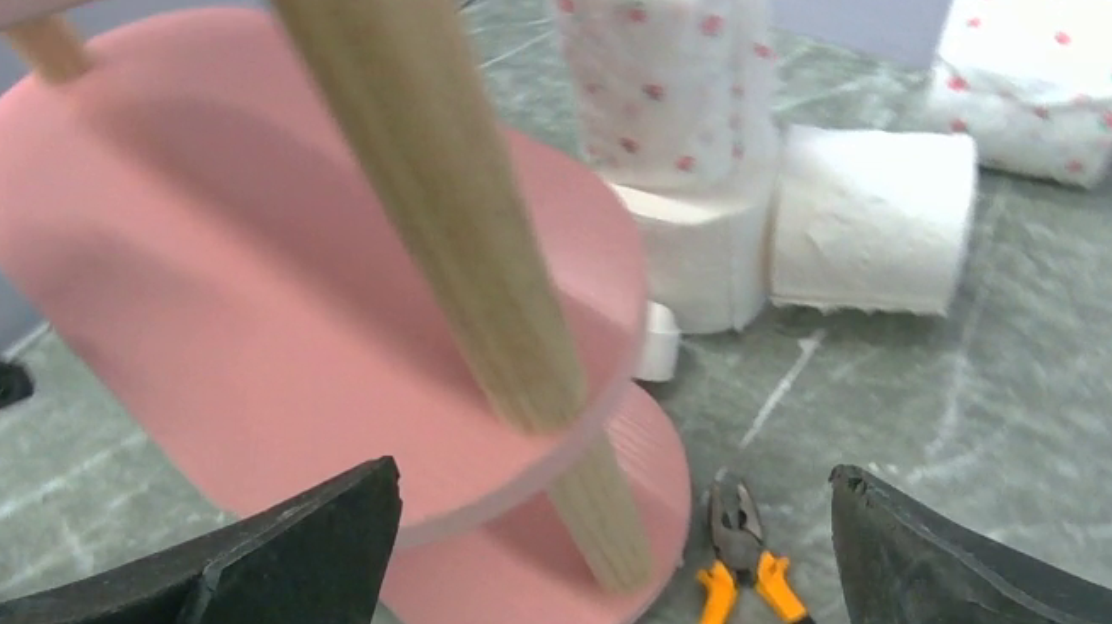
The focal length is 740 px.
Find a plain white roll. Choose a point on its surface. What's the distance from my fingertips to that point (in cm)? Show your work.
Where the fingertips would meet: pixel (608, 478), depth ≈ 14.9 cm
Plain white roll: pixel (876, 186), depth ≈ 40.0 cm
Ahead = object depth - fingertip depth = 40.0 - 14.9 = 25.1 cm
Right of the fingertips ≈ 13.6 cm
Down from the fingertips ≈ -12.7 cm
Distance = √(ahead² + right² + down²) = √(25.1² + 13.6² + (-12.7)²) = 31.2 cm
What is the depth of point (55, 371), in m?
0.546
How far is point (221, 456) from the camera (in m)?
0.240
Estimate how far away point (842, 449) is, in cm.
42.2
